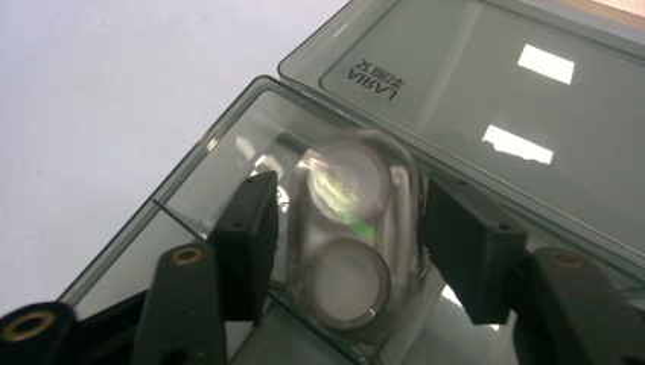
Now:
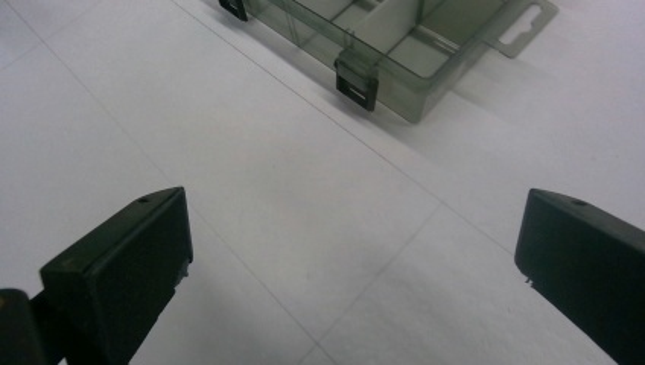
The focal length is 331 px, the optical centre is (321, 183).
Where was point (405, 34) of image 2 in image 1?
out of view
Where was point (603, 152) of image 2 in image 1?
out of view
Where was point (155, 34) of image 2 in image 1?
out of view
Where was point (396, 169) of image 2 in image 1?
out of view
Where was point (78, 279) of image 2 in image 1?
on the gripper
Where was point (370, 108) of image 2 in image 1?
out of view
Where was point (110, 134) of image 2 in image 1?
out of view
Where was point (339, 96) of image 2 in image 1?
out of view
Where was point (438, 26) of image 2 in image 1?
out of view
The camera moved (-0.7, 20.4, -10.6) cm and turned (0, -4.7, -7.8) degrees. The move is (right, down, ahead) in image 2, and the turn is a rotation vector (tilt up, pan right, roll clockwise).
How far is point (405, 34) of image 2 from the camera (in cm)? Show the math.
In image 1: out of view, so can't triangulate
Depth ≈ 20.8 cm
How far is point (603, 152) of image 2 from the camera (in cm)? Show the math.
In image 1: out of view, so can't triangulate
Depth ≈ 16.8 cm
